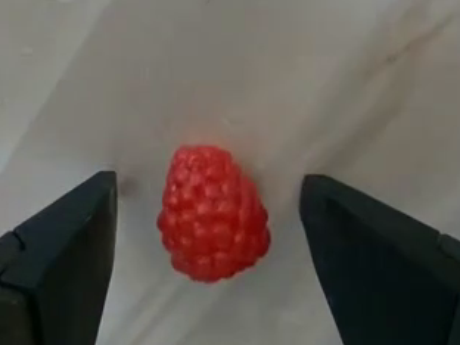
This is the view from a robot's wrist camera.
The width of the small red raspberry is 0.022 m.
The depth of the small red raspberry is 0.098 m.
